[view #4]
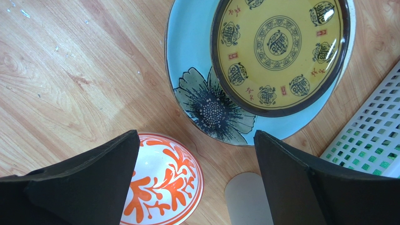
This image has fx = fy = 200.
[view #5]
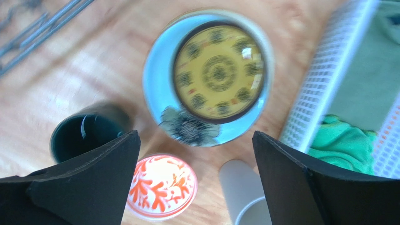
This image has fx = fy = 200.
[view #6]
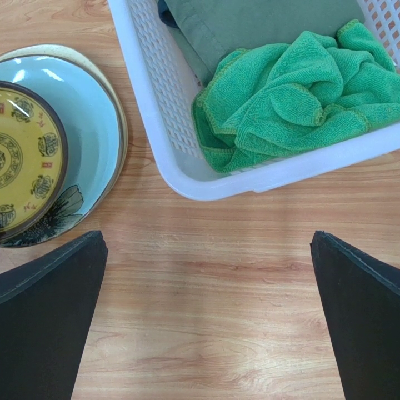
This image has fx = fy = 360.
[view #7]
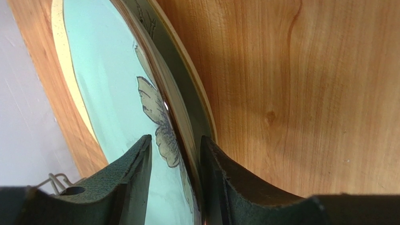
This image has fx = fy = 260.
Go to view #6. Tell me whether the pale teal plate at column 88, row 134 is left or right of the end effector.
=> Pretty sure it's left.
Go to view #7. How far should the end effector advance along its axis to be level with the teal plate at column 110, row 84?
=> Something like 7 cm.
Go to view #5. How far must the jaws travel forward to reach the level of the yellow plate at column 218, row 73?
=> The yellow plate at column 218, row 73: 16 cm.
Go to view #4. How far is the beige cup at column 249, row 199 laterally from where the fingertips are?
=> 6 cm to the right, more or less.
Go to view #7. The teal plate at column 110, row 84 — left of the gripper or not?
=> Yes.
